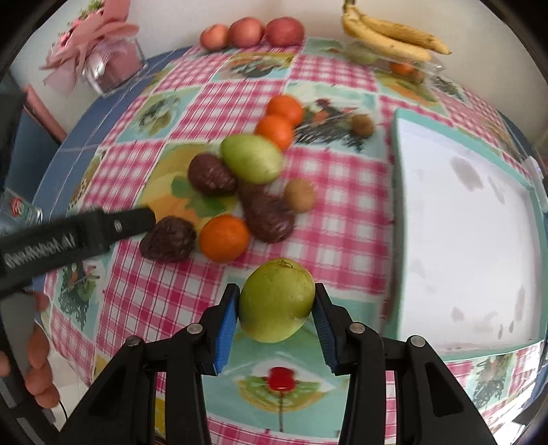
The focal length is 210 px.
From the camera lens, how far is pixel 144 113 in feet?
0.82

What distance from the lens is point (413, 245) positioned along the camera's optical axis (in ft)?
0.48

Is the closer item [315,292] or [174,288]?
[315,292]

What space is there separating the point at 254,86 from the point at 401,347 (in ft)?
1.01

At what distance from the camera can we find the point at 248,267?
156 millimetres

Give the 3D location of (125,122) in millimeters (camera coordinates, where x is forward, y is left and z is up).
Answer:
(253, 251, 192)

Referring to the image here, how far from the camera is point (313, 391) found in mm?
119

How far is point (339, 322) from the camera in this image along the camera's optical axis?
3.09 inches

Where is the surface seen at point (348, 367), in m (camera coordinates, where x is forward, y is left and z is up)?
(0.061, -0.027, -0.048)

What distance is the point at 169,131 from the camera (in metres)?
0.22

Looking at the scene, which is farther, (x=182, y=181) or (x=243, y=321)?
(x=182, y=181)

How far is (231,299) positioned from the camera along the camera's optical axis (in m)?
0.10

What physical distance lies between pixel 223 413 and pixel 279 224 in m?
0.15

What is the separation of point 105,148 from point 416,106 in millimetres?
468

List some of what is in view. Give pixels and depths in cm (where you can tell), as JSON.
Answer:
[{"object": "clear box", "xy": [110, 65]}, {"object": "white tray", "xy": [397, 205], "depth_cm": 14.9}, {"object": "green fruit", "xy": [276, 301], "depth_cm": 9.6}]

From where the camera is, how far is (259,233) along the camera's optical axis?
142 mm

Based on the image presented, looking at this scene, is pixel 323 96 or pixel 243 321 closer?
pixel 243 321

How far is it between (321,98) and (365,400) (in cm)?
27.7
